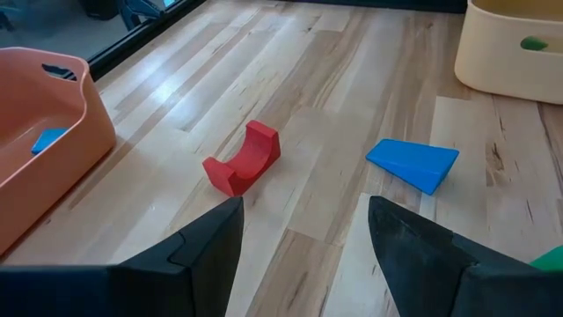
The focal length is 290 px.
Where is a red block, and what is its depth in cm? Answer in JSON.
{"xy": [233, 175], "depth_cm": 21.4}
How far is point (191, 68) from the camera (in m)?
0.373
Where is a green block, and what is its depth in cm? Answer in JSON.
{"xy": [548, 262], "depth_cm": 16.0}
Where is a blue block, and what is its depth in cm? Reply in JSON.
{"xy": [419, 162], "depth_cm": 21.4}
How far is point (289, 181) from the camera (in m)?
0.236
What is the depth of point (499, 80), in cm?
26.5
